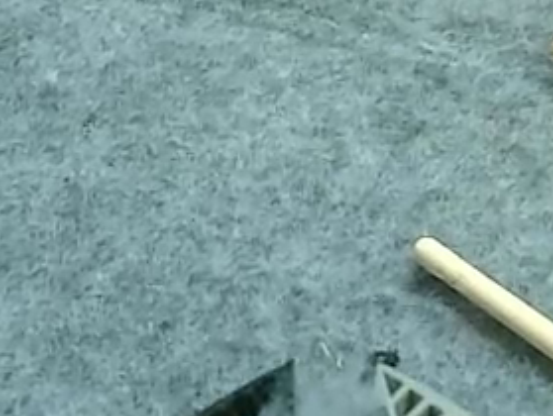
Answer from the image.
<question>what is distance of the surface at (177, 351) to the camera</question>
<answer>about 18 centimeters</answer>
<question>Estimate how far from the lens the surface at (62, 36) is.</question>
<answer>about 23 centimeters</answer>
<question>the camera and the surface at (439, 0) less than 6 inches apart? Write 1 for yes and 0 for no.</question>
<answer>0</answer>
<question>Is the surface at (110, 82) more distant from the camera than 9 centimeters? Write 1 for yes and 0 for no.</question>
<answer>1</answer>
